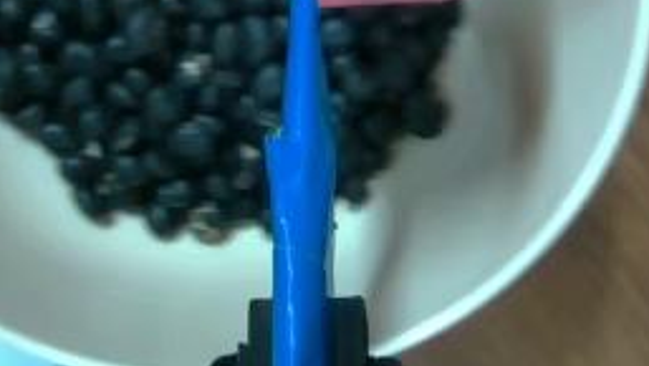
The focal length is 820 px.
the spot at pixel (92, 74) depth value (centimetres) = 18.9
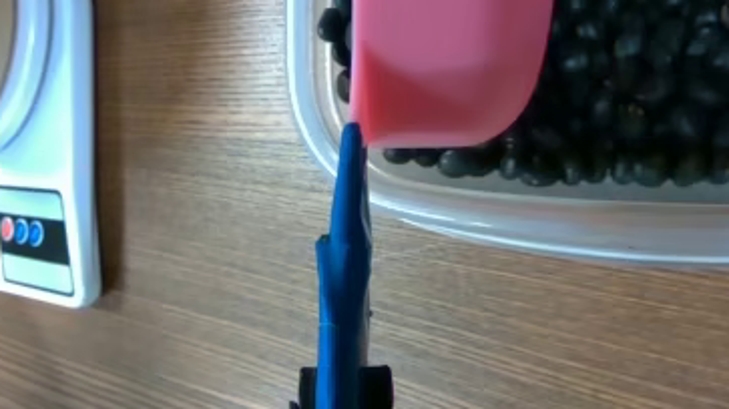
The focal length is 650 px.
the spot at pixel (15, 181) depth value (centimetres) = 33.6
